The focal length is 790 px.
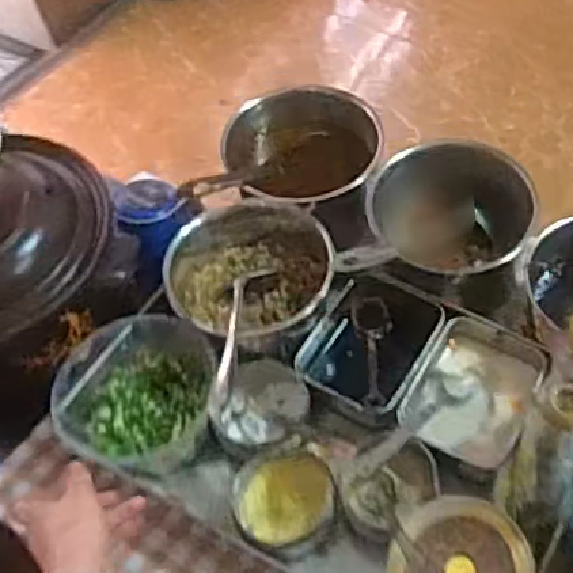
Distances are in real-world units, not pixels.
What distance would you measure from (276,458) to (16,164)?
365 millimetres

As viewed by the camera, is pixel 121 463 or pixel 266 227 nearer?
pixel 121 463

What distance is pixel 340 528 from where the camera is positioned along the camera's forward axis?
0.712m

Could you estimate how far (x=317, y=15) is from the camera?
2.131m

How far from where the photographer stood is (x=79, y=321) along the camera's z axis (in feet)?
2.583

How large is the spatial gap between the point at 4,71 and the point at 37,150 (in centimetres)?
155.2

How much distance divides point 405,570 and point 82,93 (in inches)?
62.79

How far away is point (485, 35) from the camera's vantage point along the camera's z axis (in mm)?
2124

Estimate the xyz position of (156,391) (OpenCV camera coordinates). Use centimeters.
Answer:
(-11.4, 9.5, 77.5)

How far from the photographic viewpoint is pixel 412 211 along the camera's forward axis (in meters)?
0.805

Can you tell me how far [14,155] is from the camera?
0.797 meters

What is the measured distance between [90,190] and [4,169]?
0.075 metres

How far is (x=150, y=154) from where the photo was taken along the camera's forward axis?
1.904 metres

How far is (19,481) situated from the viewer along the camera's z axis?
2.550 feet

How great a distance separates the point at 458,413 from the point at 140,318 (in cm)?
31.3

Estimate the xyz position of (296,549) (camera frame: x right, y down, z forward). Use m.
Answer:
(0.013, 0.223, 0.706)

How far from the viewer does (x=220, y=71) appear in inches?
81.13

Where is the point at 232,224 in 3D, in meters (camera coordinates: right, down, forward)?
(-0.053, -0.068, 0.862)

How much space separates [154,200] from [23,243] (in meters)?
0.203
